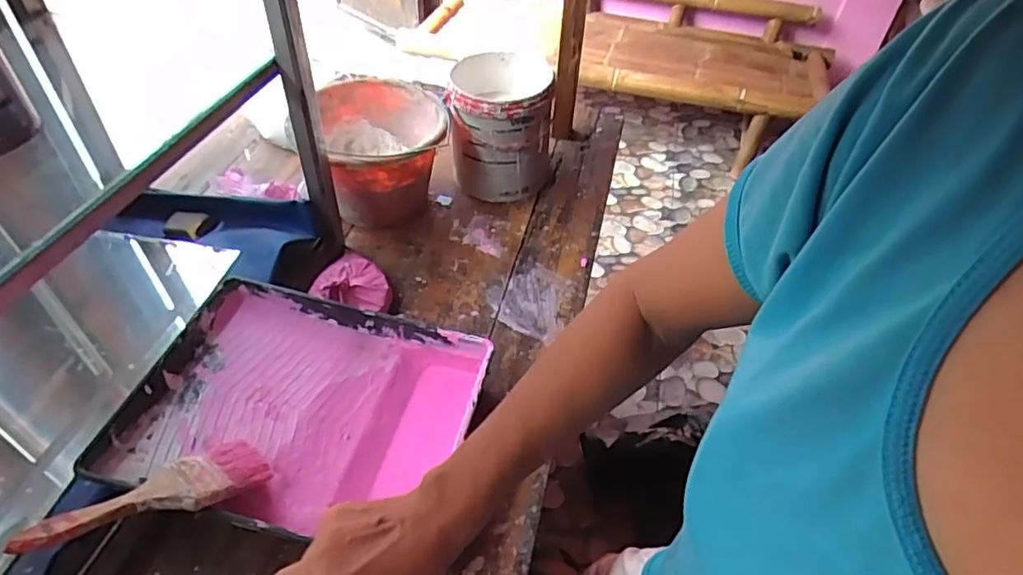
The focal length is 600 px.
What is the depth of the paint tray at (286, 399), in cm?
68.0
